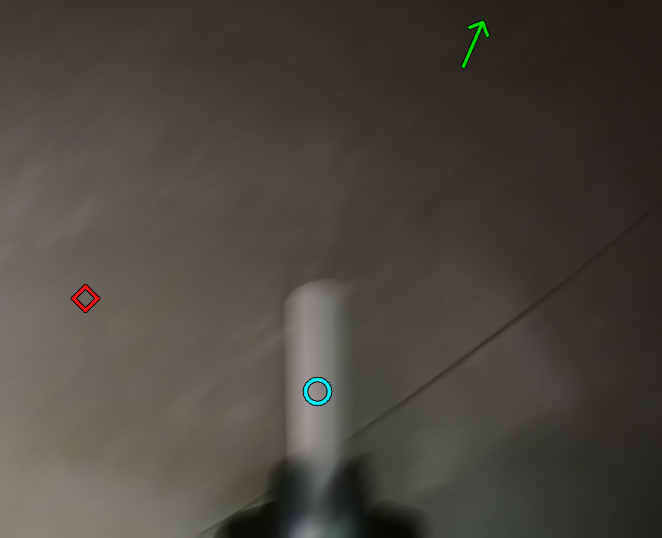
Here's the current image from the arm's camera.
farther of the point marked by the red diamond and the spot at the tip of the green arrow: spot at the tip of the green arrow
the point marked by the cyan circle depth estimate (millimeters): 111
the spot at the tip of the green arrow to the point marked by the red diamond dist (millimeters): 154
